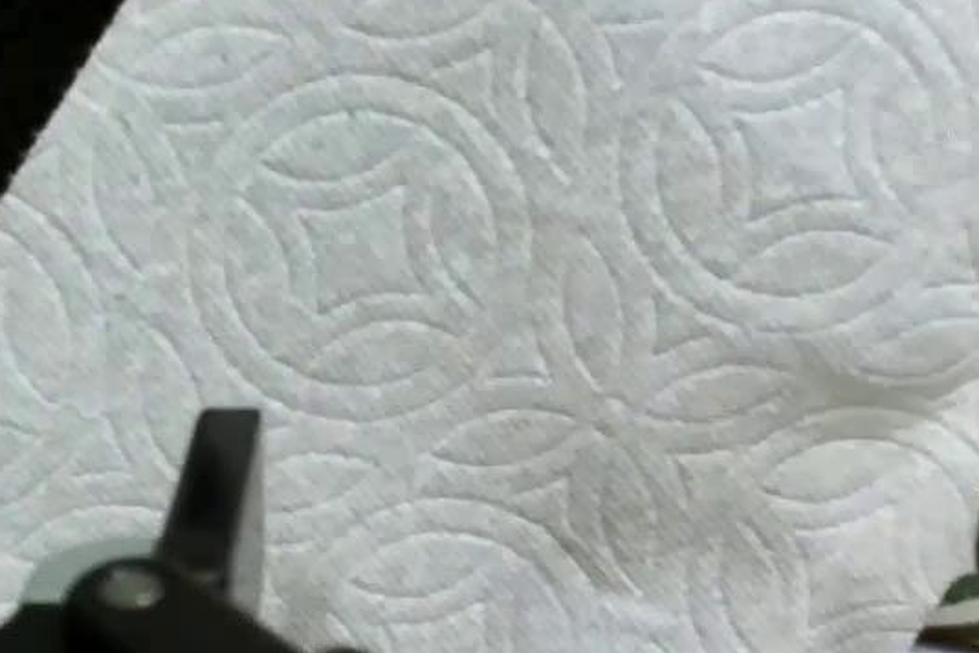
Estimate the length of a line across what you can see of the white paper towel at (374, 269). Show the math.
Physical size ~ 17.4 cm
Edges: (81, 76), (918, 626)
Size in the image = sqrt((918 - 81)**2 + (626 - 76)**2) = 1002 px
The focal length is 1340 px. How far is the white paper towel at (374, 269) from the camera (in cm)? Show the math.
Depth = focal length * physical size / size in the image = 1340 * 17.4 / 1002 = 23.3 cm
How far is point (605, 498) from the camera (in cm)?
23.3
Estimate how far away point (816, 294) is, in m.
0.226
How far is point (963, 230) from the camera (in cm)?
22.4
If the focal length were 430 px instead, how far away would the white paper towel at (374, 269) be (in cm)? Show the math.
Depth = focal length * physical size / size in the image = 430 * 17.4 / 1002 = 7.5 cm
